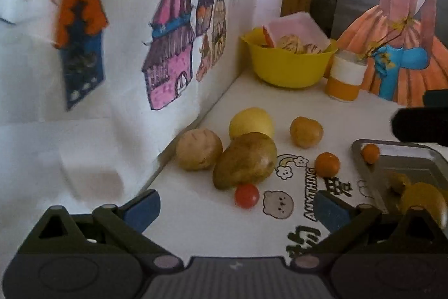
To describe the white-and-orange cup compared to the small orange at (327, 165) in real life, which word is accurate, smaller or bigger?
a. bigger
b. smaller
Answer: a. bigger
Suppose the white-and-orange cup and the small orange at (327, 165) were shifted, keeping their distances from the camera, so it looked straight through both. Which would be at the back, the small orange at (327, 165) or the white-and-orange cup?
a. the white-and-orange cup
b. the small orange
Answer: a. the white-and-orange cup
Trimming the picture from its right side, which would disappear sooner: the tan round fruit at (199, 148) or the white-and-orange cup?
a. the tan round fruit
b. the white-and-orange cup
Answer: b. the white-and-orange cup
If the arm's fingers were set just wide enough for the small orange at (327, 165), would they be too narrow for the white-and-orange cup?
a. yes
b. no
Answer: a. yes
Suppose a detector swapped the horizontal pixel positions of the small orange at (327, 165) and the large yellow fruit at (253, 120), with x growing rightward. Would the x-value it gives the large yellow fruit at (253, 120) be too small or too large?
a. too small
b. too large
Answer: b. too large
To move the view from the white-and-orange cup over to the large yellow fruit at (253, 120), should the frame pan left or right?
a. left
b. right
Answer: a. left
